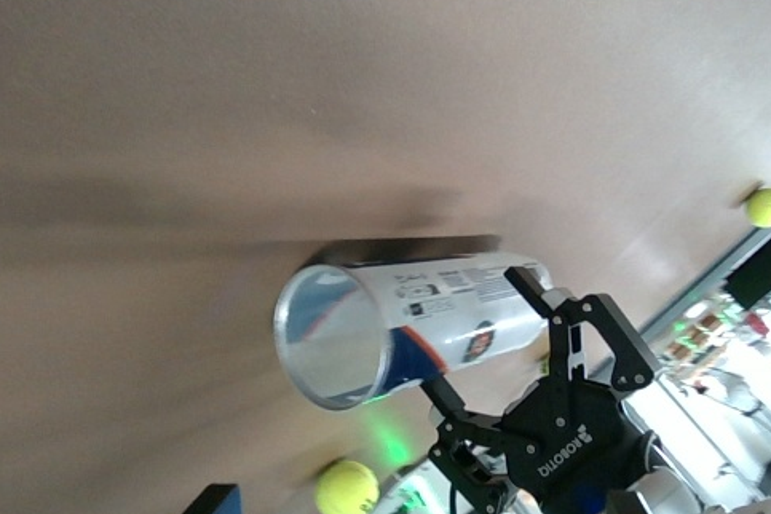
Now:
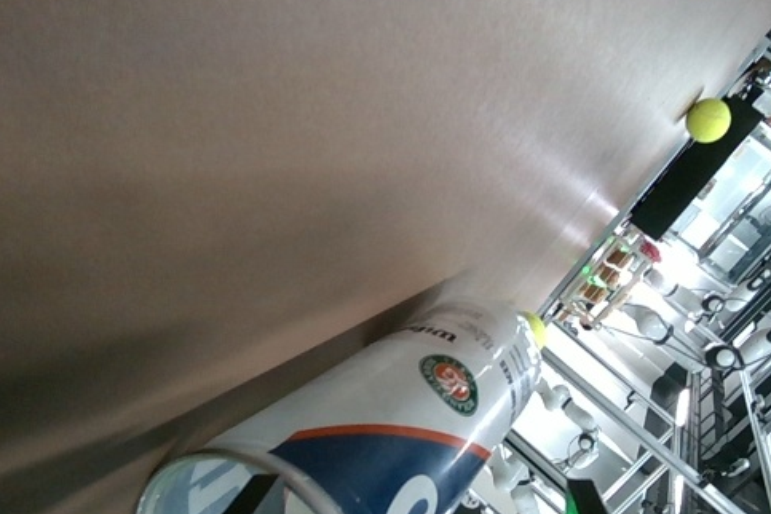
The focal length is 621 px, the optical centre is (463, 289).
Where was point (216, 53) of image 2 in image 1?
[257, 214]
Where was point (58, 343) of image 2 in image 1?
[198, 297]
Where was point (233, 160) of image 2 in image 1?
[266, 242]
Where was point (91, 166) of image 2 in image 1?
[215, 245]
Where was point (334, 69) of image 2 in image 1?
[308, 213]
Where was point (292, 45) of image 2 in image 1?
[287, 208]
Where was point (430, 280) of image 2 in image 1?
hidden
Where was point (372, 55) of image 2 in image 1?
[327, 206]
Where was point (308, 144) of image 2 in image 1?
[300, 237]
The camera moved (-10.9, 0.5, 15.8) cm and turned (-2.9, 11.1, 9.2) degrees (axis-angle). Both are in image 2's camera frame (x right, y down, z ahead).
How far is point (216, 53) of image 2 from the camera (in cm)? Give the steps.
Match in image 1: (257, 214)
Lens distortion: small
Without the rotation = (257, 214) rotated by (2.9, -11.1, -9.2) degrees = (98, 221)
Disparity in y = 221 - 53 = 168 px
Pixels from centre = 221 - 289 = -68 px
Depth = (focal length * move down - pixels from centre * move ahead) / disparity = (621 * 0.5 - (-68) * 15.8) / 168 = (310.5 - (-1074.4)) / 168 = 1384.9 / 168 = 8.2 cm
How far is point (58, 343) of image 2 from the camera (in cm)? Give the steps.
Match in image 1: (198, 297)
Lens distortion: small
Without the rotation = (198, 297) rotated by (2.9, -11.1, -9.2) degrees = (45, 322)
Disparity in y = 322 - 343 = -21 px
Pixels from centre = 322 - 289 = 33 px
Depth = (focal length * move down - pixels from centre * move ahead) / disparity = (621 * 0.5 - 33 * 15.8) / (-21) = (310.5 - 521.4) / (-21) = -210.9 / (-21) = 10.0 cm
